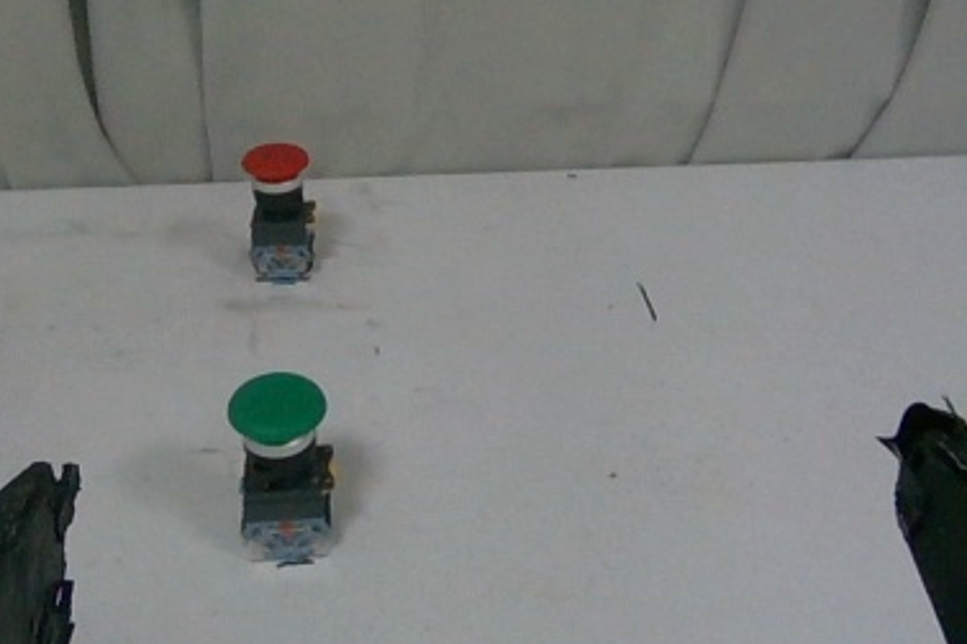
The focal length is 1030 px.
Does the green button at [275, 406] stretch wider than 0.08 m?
Nope

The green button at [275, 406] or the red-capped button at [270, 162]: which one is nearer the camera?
The green button

